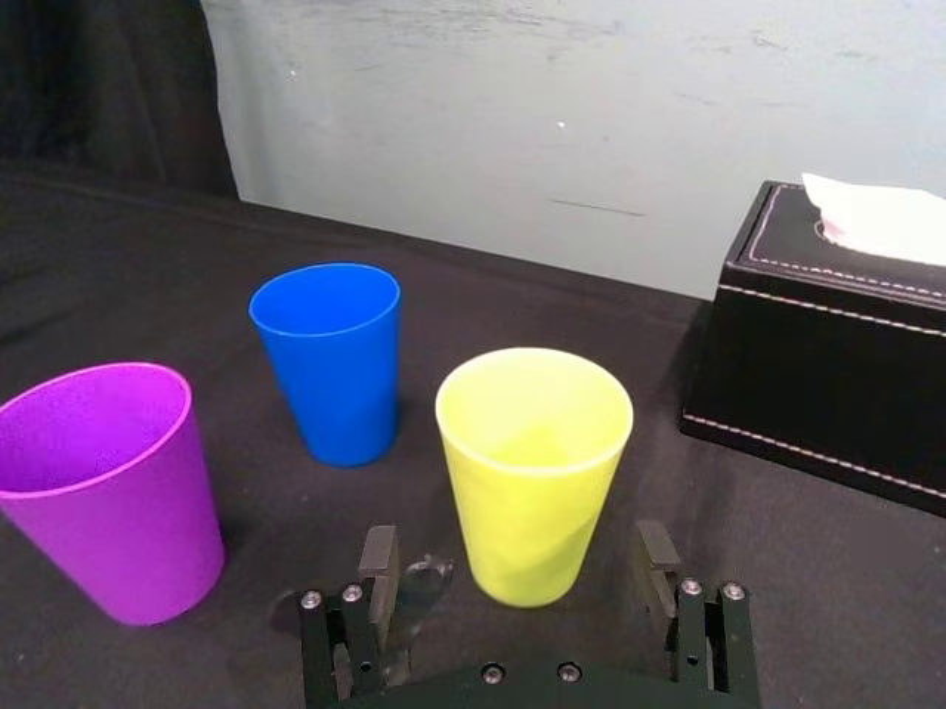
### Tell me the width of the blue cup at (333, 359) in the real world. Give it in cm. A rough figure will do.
Around 5 cm.

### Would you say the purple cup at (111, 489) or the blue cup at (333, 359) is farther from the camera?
The blue cup.

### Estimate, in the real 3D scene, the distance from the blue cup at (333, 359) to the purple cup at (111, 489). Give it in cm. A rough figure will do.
Around 9 cm.

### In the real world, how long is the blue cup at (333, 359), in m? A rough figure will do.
Around 0.09 m.

